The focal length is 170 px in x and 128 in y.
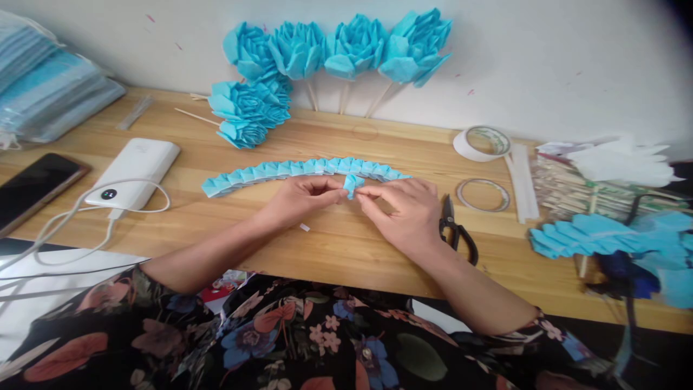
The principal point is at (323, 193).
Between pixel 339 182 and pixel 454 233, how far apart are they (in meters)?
0.215

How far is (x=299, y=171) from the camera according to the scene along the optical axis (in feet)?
0.918

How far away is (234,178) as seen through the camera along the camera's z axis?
10.73 inches

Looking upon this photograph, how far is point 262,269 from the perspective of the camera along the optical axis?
0.241 metres

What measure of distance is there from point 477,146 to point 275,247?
0.443 metres

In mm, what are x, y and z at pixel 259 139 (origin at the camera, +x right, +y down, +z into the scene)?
(-109, -122, 288)

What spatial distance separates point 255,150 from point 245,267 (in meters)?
0.251

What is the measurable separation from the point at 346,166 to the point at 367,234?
15.0 cm

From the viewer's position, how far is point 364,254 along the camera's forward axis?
250 mm

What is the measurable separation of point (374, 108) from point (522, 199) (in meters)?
0.333

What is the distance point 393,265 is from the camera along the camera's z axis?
24.6 centimetres

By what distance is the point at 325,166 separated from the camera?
0.286 m

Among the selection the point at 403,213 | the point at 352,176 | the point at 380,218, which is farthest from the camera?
the point at 352,176

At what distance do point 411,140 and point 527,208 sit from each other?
245 mm

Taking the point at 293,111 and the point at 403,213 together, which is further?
the point at 293,111

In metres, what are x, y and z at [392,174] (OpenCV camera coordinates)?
(0.116, -0.044, 0.285)

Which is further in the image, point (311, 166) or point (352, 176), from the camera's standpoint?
point (311, 166)

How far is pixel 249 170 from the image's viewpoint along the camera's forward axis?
281 millimetres

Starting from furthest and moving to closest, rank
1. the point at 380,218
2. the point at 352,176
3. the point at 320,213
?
1. the point at 320,213
2. the point at 352,176
3. the point at 380,218

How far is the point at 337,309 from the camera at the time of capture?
0.665 ft

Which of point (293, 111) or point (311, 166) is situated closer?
point (311, 166)

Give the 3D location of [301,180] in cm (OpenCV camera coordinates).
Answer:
(-2.7, -2.2, 20.5)

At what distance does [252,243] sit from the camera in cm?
19.9
